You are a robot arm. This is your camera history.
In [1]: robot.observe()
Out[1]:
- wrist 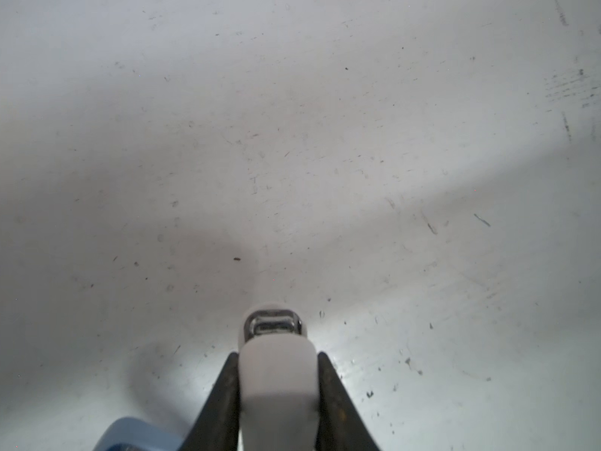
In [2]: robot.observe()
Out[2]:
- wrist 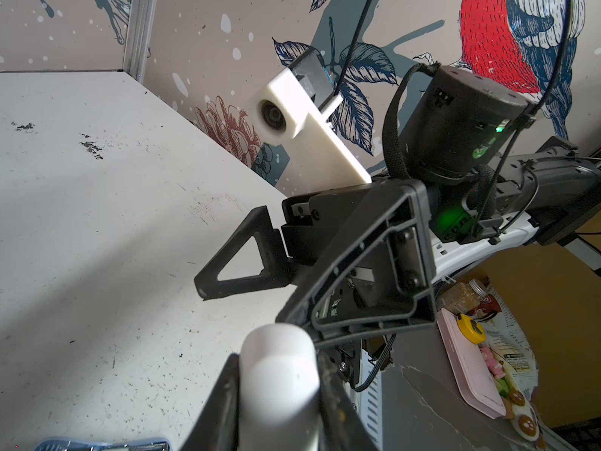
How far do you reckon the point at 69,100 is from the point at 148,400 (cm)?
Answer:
Estimated: 54.0 centimeters.
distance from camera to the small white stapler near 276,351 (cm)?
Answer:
7.4 centimeters from the camera.
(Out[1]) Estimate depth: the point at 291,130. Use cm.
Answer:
Approximately 16.8 centimeters.
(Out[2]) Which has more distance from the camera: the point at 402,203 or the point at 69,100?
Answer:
Looks like the point at 69,100.
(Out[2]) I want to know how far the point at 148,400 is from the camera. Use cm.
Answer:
About 25.2 centimeters.
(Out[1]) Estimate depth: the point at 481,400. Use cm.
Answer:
It's about 17.1 centimeters away.
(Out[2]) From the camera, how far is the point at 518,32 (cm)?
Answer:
Around 47.4 centimeters.
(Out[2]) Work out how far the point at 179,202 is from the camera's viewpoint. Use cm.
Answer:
I'd say 45.2 centimeters.
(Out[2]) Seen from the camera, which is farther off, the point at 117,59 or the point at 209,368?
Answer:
The point at 117,59 lies farther out.
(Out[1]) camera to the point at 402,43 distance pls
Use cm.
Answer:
Close to 18.8 centimeters.
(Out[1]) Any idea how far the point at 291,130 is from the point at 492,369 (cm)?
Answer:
Somewhere around 19.1 centimeters.
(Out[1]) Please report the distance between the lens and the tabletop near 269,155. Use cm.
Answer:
Roughly 16.4 centimeters from the viewpoint.
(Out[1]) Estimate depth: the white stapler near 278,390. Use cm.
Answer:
Depth: 7.2 centimeters.
